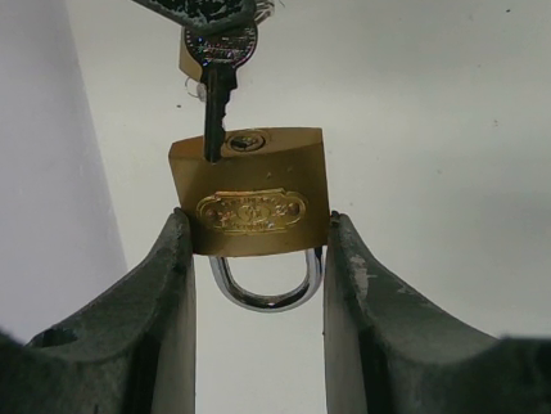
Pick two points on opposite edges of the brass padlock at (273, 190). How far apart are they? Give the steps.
Actual size ≈ 3.6 cm
Endpoints: (178, 199), (327, 185)
Size in the image = sqrt((327 - 178)^2 + (199 - 185)^2) = 150 px
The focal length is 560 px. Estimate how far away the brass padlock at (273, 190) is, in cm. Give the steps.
Distance = focal length * actual size / size in the image = 560 * 3.6 / 150 = 13.4 cm
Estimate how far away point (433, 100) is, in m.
0.361
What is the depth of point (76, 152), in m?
0.760
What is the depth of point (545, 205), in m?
0.323
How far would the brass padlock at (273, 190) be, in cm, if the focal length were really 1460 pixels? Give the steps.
Distance = focal length * actual size / size in the image = 1460 * 3.6 / 150 = 35.0 cm
